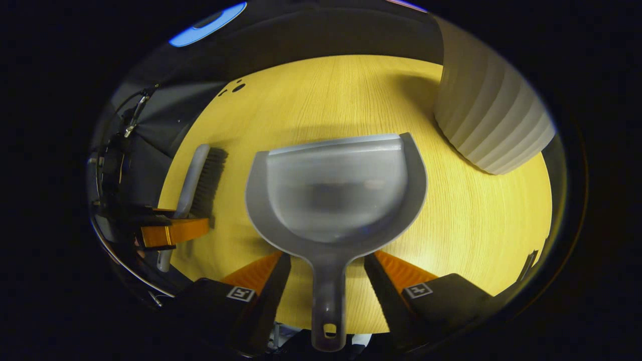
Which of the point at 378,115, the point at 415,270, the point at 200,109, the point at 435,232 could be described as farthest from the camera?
the point at 200,109

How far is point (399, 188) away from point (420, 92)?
244 mm

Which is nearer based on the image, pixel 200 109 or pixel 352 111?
pixel 352 111

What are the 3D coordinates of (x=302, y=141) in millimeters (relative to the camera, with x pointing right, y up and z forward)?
(-28, 70, 220)

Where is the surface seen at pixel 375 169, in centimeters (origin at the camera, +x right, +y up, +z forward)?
(5.8, 1.8, 16.6)

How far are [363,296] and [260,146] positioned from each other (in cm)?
27.2

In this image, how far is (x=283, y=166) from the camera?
0.620 ft

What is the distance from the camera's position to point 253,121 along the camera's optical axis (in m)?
0.264

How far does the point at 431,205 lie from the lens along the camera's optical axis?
15.3cm

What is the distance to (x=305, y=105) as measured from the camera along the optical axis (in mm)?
249

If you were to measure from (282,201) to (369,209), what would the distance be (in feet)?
0.317

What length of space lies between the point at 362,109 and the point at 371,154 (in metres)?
0.110

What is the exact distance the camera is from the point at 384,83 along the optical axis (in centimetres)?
24.0

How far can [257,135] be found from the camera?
246mm

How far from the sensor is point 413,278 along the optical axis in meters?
0.078

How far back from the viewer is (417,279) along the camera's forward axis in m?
0.075

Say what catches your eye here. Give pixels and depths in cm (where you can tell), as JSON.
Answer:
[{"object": "dustpan", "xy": [336, 195], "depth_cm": 16.8}, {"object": "worktop", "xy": [477, 220]}, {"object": "garbage bin", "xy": [492, 125]}, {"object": "broom", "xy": [201, 180]}]

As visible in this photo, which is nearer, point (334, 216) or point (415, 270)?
point (415, 270)
